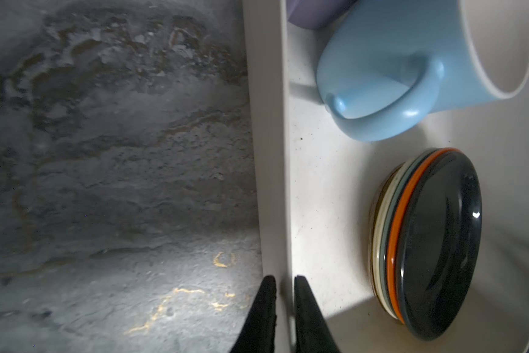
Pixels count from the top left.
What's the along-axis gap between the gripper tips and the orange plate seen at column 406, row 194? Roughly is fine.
~6 cm.
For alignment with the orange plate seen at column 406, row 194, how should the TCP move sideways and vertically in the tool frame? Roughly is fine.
Right: 9 cm / up: 1 cm.
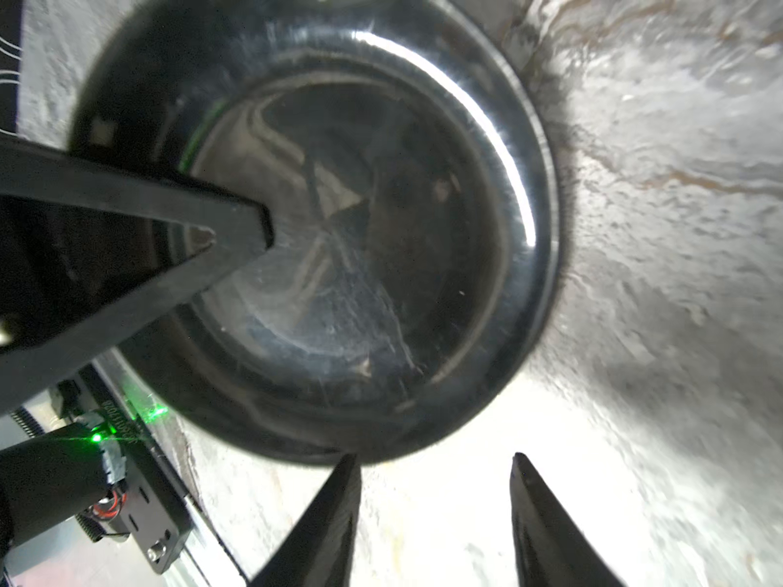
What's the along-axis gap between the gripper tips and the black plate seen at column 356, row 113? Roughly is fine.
~7 cm.
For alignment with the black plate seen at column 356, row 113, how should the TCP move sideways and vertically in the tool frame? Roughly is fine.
Left: 3 cm / up: 9 cm.
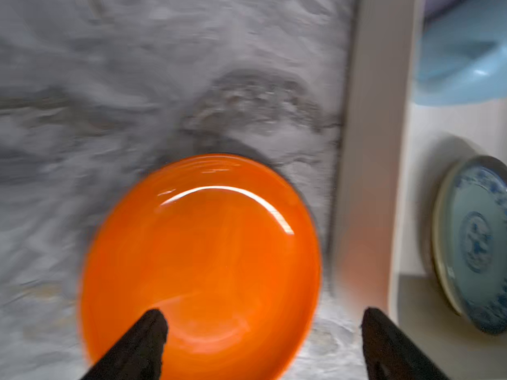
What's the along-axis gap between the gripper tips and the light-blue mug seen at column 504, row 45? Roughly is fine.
~13 cm.
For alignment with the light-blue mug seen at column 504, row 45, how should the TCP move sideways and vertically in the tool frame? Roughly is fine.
Right: 16 cm / up: 7 cm.
